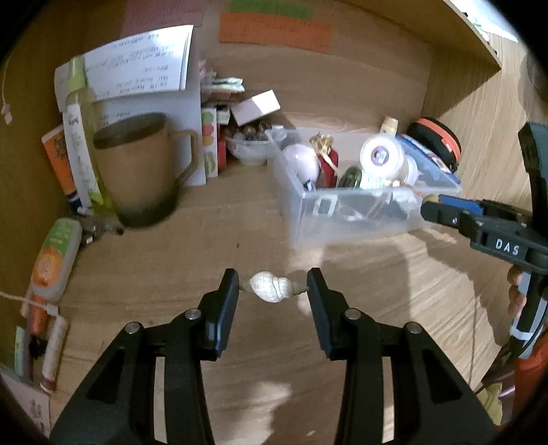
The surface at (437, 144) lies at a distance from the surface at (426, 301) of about 37.3 centimetres.
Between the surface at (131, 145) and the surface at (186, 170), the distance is 10.0 centimetres.
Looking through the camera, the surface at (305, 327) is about 15.2 centimetres away.
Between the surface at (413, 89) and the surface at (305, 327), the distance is 58.5 centimetres.
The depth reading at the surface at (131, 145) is 15.2 centimetres.
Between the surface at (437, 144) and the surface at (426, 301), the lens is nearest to the surface at (426, 301).
